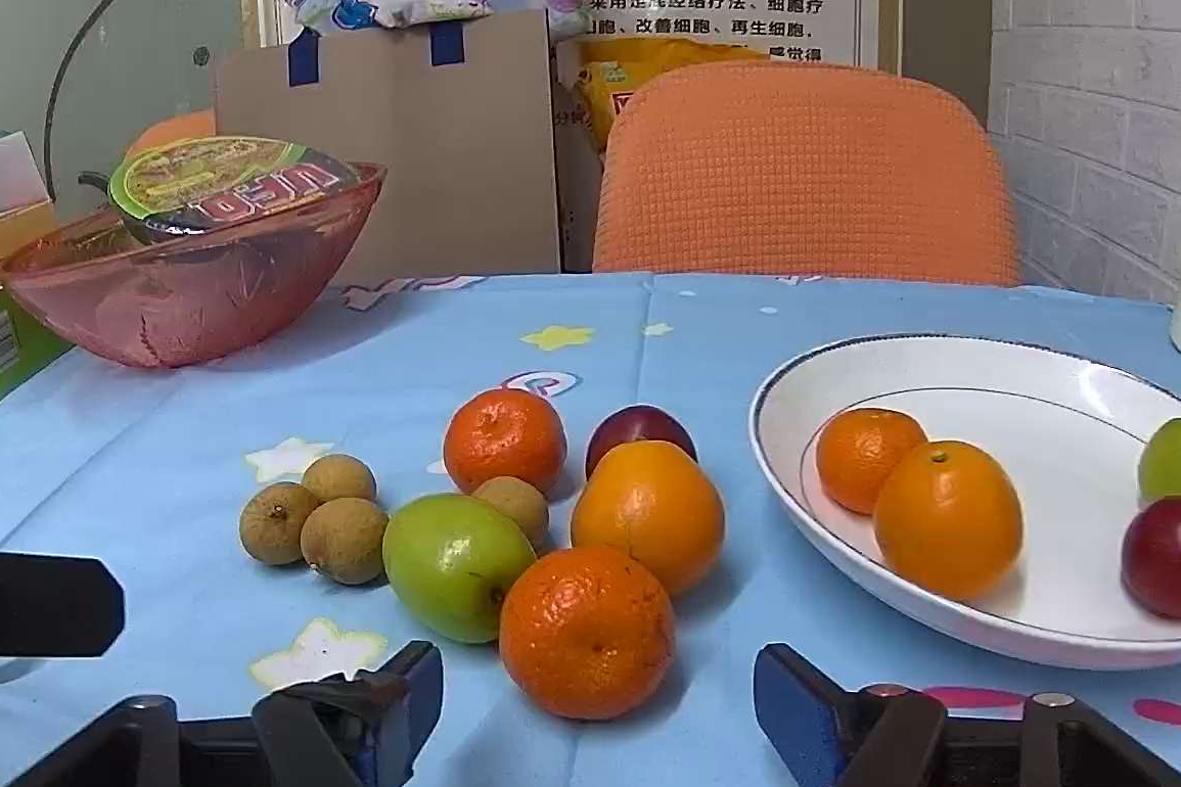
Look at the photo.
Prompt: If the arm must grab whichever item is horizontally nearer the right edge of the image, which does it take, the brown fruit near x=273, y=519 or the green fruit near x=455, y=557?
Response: the green fruit

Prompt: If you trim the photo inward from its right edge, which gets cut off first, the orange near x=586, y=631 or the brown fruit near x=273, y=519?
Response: the orange

